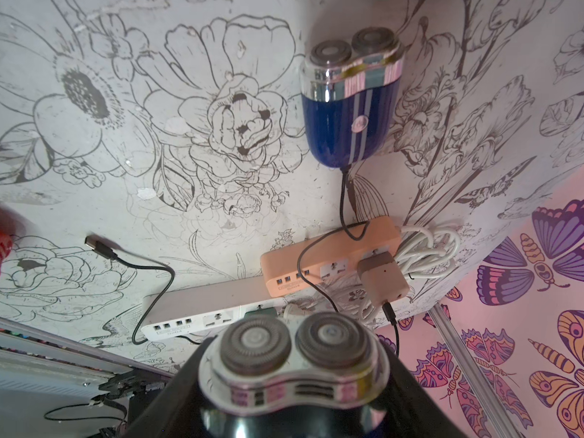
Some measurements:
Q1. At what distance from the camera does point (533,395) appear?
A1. Looks like 551 millimeters.

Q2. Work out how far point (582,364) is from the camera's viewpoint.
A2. I'd say 438 millimeters.

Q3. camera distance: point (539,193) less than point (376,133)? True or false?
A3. false

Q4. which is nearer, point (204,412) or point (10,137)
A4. Point (204,412), it seems.

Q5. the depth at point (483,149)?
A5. Around 247 millimeters.

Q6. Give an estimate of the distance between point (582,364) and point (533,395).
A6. Estimated: 171 millimeters.

